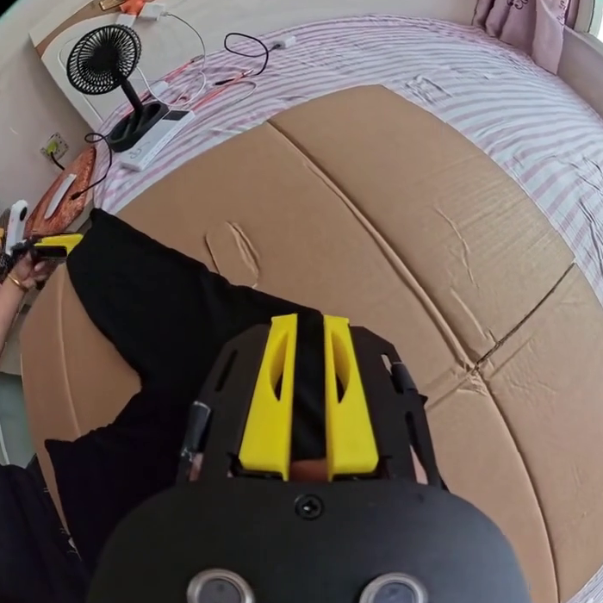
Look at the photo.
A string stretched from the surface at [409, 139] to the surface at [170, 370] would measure 48.2 centimetres.
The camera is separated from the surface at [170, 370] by 25.0 centimetres.
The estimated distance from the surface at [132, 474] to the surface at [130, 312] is 21.4 centimetres.
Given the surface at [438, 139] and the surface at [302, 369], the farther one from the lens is the surface at [438, 139].
